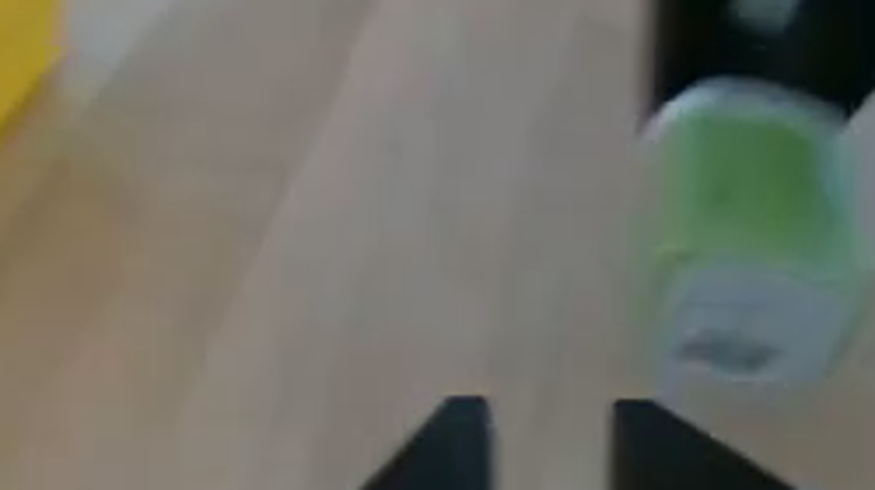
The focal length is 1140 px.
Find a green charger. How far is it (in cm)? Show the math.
Pixel: (750, 229)
Endpoints: (654, 248), (856, 235)
Apparent size = √((856 - 654)² + (248 - 235)²) = 202 px
Physical size ≈ 2.9 cm
Distance from the camera = focal length · physical size / apparent size = 1140 · 2.9 / 202 = 16.4 cm
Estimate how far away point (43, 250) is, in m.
0.207
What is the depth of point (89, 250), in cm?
20.8
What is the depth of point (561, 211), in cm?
22.6
